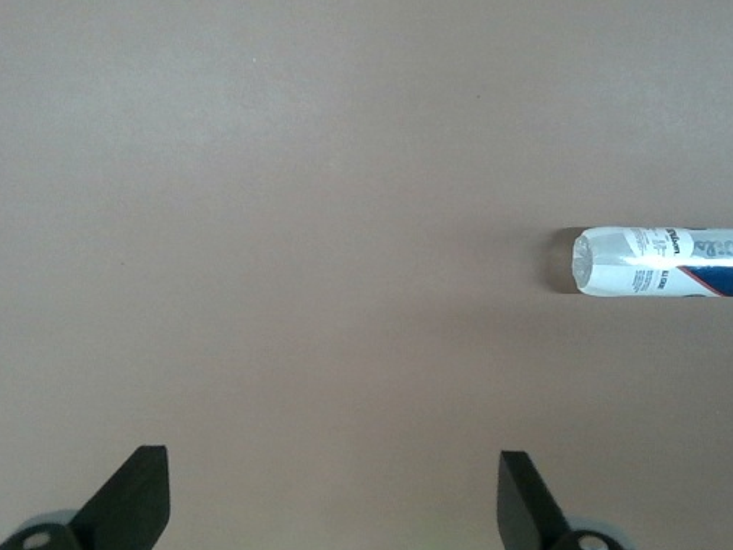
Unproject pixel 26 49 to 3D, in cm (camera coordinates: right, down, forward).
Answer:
(-36.4, -24.1, 59.6)

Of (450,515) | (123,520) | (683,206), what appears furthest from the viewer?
(450,515)

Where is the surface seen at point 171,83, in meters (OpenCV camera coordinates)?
(-0.211, -0.207, 0.602)

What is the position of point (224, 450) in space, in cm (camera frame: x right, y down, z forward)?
(-17.4, 21.6, 69.0)

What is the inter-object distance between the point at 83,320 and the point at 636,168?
65.8cm

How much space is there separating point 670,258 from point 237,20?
0.51 metres

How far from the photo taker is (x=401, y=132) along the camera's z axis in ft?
2.01

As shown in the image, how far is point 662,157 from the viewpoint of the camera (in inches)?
24.27

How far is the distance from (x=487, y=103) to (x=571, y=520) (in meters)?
0.53

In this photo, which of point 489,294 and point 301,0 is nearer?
point 301,0

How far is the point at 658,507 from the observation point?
2.311 ft

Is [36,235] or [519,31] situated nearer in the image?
[519,31]

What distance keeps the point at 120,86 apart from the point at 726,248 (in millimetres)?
661

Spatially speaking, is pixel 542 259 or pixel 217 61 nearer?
pixel 217 61

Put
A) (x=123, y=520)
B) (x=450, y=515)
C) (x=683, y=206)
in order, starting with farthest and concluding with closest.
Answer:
1. (x=450, y=515)
2. (x=683, y=206)
3. (x=123, y=520)

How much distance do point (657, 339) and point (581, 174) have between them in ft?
0.72

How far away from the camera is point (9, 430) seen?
686mm

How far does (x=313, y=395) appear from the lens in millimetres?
675

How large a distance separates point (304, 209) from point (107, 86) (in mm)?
249

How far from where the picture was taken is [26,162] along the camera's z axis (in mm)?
620

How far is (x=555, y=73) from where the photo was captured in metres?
0.60

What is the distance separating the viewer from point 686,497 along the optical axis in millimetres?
701

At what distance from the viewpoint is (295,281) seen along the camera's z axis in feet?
2.12
